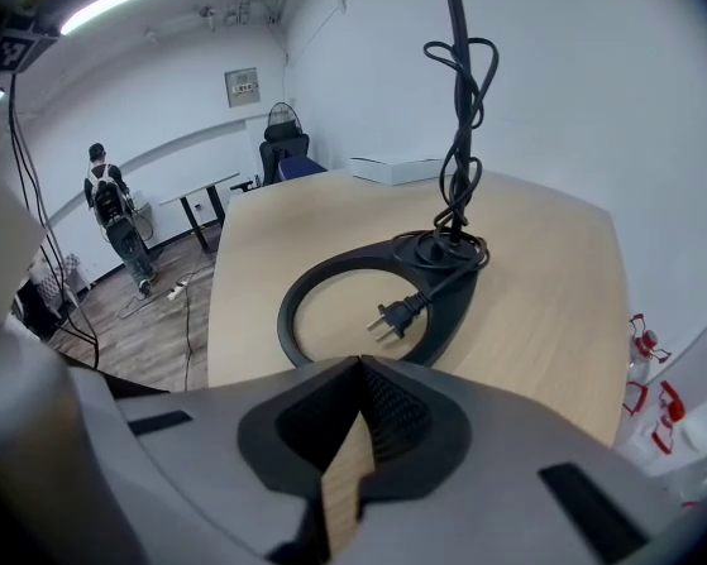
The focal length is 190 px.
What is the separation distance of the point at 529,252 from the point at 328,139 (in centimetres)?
215.1

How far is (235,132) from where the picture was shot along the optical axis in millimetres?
2010

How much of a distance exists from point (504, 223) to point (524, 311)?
0.693 feet

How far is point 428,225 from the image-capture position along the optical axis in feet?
0.931

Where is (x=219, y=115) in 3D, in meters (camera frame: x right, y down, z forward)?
(-1.887, -2.216, 1.743)

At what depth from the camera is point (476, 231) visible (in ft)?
0.836

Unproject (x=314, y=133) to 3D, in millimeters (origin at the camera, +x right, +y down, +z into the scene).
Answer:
(-497, -1781, 1887)

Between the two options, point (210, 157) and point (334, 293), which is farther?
point (210, 157)

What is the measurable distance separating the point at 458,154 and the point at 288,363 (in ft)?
0.724

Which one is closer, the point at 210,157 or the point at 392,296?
the point at 392,296

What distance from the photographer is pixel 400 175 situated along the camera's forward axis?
467mm

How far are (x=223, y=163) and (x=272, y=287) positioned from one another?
3152 mm

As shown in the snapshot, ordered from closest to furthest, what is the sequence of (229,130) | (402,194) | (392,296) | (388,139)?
(392,296) → (402,194) → (388,139) → (229,130)

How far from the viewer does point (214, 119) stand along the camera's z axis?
1.738 metres

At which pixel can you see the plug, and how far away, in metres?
[391, 319], 0.143 metres

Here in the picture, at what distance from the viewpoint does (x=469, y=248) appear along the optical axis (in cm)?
18.1

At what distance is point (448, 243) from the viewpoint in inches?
7.54

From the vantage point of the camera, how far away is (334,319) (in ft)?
0.550
